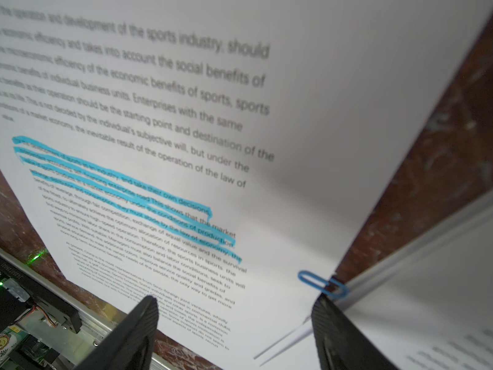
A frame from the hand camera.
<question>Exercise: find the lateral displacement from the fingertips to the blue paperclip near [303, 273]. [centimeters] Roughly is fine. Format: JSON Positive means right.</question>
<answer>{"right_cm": 3}</answer>
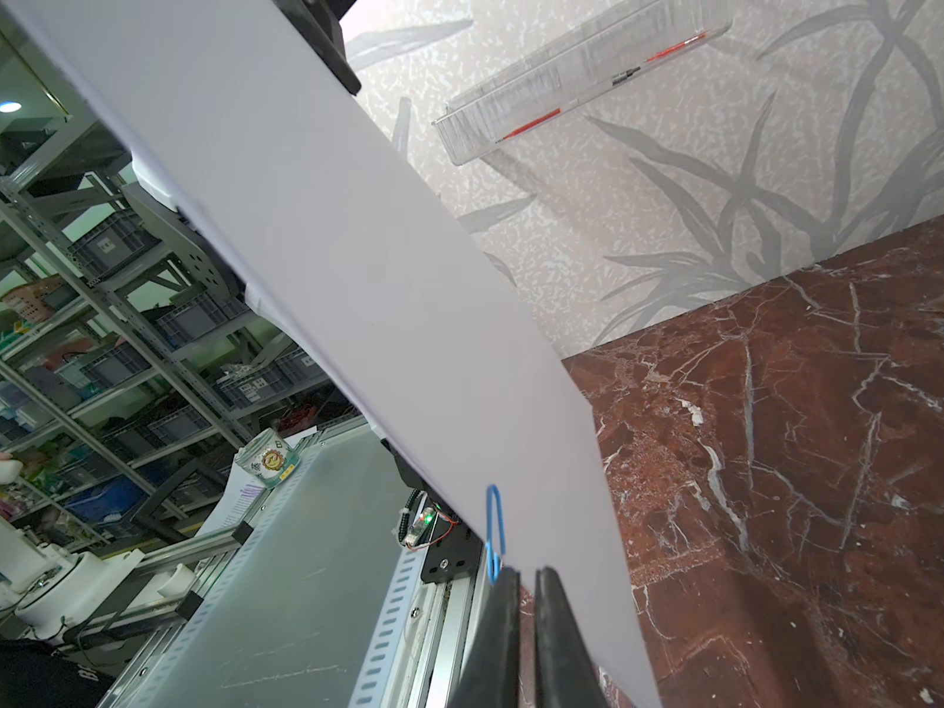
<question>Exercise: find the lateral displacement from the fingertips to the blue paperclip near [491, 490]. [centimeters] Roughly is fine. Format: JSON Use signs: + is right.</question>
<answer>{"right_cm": -1}</answer>
